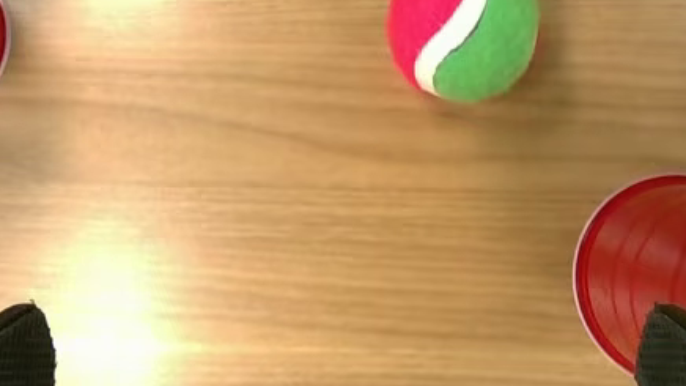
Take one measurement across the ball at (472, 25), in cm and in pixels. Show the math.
Real span: about 6.0 cm
Edge pixels: (387, 25), (537, 25)
Span in pixels = 537 - 387 = 150 px
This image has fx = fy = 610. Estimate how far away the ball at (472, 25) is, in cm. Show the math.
Depth = focal length * real span / span in pixels = 610 * 6.0 / 150 = 24.4 cm
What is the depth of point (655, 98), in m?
0.289
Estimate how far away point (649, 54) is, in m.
0.292
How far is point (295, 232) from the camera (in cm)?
29.3
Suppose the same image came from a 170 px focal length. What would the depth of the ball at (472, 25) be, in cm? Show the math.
Depth = focal length * real span / span in pixels = 170 * 6.0 / 150 = 6.8 cm
